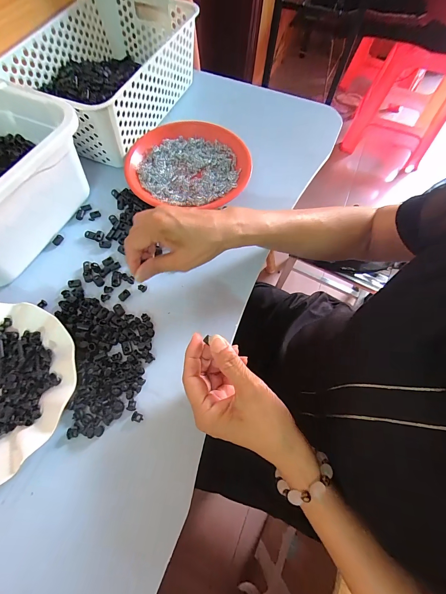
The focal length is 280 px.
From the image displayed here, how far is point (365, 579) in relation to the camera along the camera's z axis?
24.5cm

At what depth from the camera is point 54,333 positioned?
31.3 cm

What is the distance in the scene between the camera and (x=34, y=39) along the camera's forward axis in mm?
407

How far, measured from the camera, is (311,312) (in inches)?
20.45

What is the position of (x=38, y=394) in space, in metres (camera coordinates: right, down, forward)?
(-0.196, 0.103, 0.289)

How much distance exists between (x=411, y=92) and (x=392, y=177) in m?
0.423

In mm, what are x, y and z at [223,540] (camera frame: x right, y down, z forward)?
(-2, 682, 800)

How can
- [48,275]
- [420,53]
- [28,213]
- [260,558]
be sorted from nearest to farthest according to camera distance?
[28,213], [48,275], [260,558], [420,53]

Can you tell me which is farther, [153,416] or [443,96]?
[443,96]

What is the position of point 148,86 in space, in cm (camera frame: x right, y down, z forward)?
(-11.6, -32.3, 41.4)

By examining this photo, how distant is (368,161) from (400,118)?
16.22 inches

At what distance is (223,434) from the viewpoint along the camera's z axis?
0.814ft

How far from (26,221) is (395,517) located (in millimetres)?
532

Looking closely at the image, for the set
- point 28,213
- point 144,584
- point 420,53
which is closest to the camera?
point 144,584

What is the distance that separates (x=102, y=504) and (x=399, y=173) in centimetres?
171.8

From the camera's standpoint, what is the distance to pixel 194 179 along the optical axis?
442mm

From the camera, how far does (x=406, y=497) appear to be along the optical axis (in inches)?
12.36

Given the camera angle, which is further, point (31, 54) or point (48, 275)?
point (31, 54)

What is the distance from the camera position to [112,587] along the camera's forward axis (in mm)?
238

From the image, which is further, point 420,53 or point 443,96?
point 443,96

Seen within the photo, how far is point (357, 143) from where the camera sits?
4.556 ft

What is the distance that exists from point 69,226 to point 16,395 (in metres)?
0.238

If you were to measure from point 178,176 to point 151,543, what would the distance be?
0.458 metres
